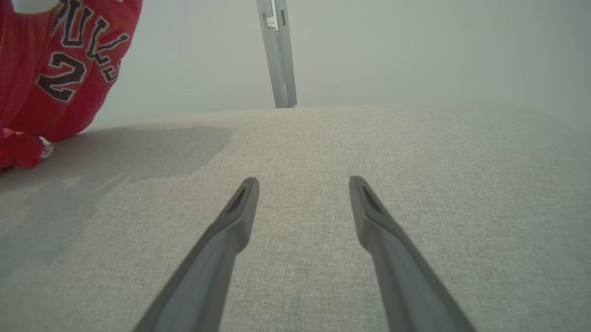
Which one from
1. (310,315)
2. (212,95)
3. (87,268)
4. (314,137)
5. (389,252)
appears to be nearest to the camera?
(389,252)

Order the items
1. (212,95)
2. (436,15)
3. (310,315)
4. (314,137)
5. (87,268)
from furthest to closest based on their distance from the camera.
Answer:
(212,95) → (436,15) → (314,137) → (87,268) → (310,315)

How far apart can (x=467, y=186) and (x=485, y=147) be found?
8.5 cm

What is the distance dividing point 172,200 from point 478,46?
739 millimetres

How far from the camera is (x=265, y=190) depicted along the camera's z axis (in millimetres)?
230

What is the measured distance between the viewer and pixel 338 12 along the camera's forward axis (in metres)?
0.55

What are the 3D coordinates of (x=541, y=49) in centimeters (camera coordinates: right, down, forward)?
(61.5, -28.9, 53.0)

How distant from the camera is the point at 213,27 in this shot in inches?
23.53

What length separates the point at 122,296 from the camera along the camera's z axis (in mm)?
164

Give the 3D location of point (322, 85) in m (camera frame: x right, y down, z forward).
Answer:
(0.079, -0.230, 0.658)

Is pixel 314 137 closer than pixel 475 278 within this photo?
No

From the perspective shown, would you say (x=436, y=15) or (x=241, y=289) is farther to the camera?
(x=436, y=15)

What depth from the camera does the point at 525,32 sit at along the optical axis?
51.4 cm

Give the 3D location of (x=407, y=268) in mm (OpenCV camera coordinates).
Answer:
(33, 30, 66)

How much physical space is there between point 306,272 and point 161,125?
1.165 feet

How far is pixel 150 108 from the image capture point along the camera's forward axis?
2.513ft

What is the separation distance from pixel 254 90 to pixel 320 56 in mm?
218

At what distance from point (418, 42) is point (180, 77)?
2.197ft

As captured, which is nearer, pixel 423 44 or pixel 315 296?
pixel 315 296

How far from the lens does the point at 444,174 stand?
0.23 meters

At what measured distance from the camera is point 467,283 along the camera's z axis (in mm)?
149

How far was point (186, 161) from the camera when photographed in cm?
28.8

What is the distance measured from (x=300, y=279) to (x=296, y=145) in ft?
0.55
